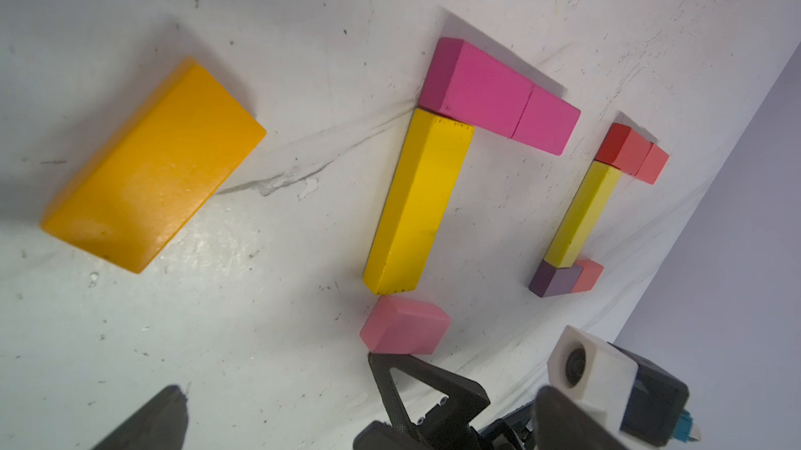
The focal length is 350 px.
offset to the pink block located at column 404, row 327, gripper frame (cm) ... right by 2.4, down by 6.4, forward by 9.2
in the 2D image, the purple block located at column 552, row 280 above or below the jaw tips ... above
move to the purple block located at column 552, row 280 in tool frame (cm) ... right by 16.5, down by 10.2, forward by 18.2
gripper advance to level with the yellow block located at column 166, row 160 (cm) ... 3.4
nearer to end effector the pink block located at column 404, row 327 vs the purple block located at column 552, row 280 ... pink block
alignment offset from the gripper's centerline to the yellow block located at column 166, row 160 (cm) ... left by 5.7, up by 5.4
